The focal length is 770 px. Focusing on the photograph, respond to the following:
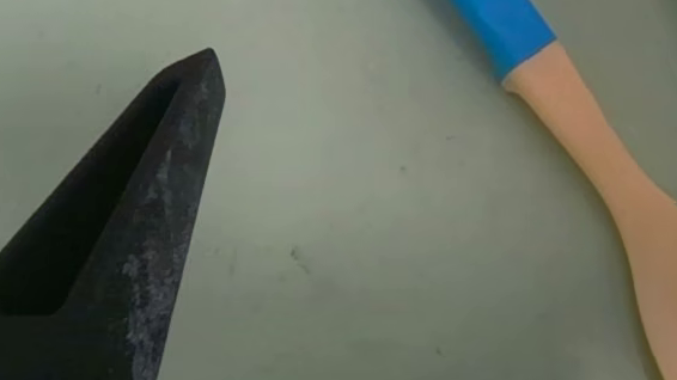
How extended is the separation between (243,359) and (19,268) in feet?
0.289

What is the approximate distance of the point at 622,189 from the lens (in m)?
0.162

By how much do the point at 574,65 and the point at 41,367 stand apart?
0.136 m

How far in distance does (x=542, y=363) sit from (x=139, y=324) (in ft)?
0.324

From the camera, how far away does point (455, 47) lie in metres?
0.177

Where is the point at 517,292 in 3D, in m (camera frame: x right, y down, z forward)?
(0.039, 0.022, 0.167)

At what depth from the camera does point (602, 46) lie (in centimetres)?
17.5

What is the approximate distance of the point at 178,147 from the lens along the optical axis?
0.344ft

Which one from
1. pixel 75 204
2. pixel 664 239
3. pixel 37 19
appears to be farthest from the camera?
pixel 37 19

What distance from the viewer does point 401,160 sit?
17.4 centimetres

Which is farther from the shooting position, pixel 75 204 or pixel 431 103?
pixel 431 103

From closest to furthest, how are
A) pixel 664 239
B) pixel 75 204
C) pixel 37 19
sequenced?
pixel 75 204 < pixel 664 239 < pixel 37 19

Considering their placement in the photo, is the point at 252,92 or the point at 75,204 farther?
the point at 252,92

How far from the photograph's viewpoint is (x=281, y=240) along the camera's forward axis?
0.566ft

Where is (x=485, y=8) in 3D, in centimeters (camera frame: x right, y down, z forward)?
(3.2, -3.9, 16.2)

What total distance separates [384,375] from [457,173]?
0.150 feet

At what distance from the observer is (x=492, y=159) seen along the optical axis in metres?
0.172

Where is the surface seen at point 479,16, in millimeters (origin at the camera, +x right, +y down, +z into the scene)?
(31, -38, 163)

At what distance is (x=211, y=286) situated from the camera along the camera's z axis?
0.172m

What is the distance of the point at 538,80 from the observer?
162 mm

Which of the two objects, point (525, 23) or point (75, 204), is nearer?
point (75, 204)

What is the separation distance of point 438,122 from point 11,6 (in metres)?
0.102

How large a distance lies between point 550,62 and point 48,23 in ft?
0.377
